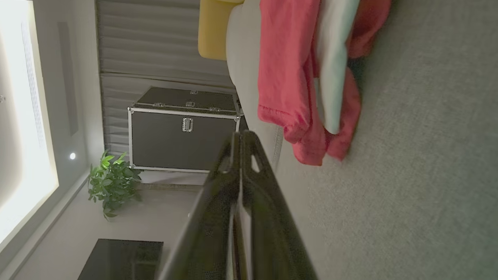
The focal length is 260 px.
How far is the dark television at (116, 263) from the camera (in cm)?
254.2
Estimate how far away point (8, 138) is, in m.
2.354
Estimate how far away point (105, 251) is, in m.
2.638
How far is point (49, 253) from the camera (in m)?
2.635
